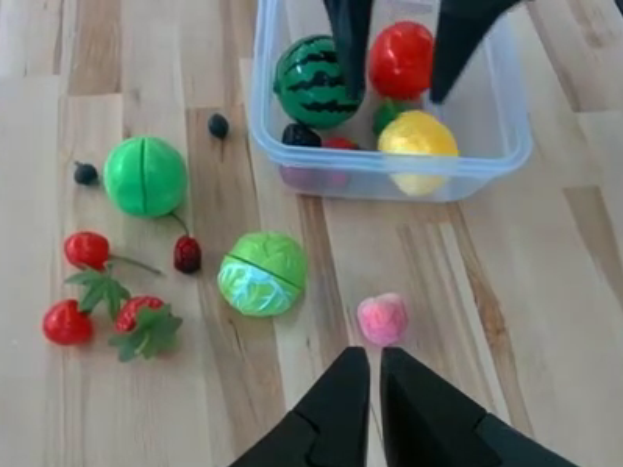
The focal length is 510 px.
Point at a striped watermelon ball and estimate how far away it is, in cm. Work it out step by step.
Position in the image: (320, 106)
Endpoints: (293, 45), (334, 125)
Apparent size = sqrt((334 - 293)^2 + (125 - 45)^2) = 90 px
Physical size: about 6.0 cm
Depth = focal length * physical size / apparent size = 510 * 6.0 / 90 = 34.0 cm
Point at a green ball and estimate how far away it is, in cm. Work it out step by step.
Position in the image: (142, 169)
Endpoints: (105, 177), (186, 177)
Apparent size = 186 - 105 = 81 px
Physical size: about 4.7 cm
Depth = focal length * physical size / apparent size = 510 * 4.7 / 81 = 29.6 cm
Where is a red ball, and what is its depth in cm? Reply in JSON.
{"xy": [400, 64], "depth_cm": 34.0}
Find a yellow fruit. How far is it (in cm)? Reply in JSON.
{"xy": [414, 135], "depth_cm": 32.0}
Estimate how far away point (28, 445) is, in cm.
26.9
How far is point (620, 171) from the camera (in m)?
0.396
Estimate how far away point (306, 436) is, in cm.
6.7
